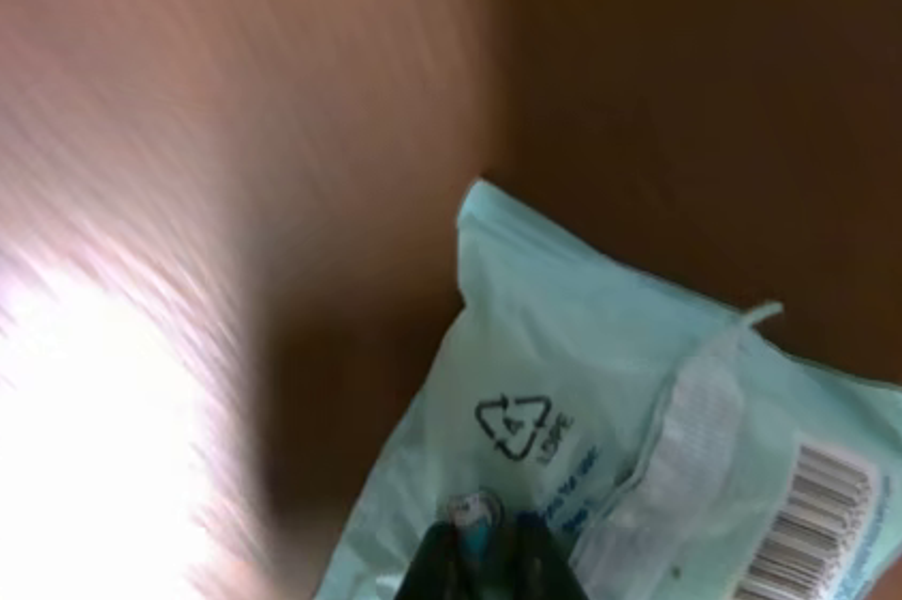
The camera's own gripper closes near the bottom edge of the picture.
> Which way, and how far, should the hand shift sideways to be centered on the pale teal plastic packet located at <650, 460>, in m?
right: 0.026 meters
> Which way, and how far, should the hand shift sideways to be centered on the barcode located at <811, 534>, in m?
right: 0.053 meters
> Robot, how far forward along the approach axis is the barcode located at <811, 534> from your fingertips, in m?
0.013 meters
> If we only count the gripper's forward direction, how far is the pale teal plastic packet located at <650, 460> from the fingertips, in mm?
12 millimeters
